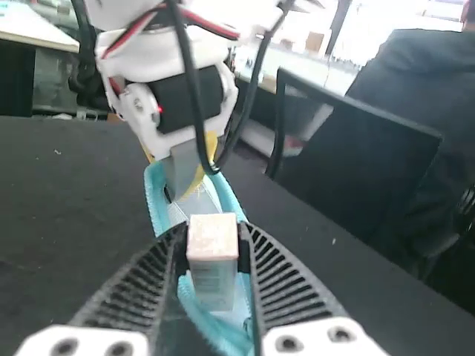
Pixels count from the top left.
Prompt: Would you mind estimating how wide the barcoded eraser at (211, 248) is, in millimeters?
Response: 17 millimeters

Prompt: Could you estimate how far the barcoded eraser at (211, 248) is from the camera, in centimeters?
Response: 11.6 centimeters

